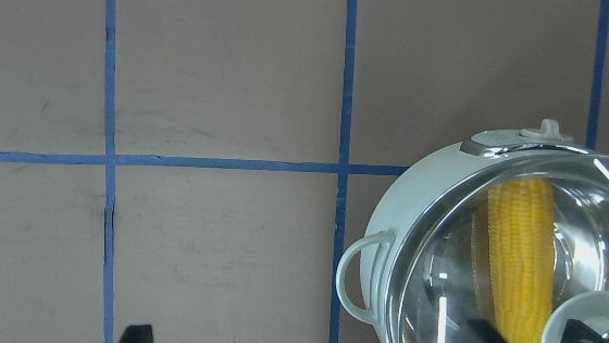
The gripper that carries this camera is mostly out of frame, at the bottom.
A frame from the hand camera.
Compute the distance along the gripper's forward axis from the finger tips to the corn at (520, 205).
25.1 cm
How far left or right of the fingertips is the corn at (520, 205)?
right by 19.7 cm
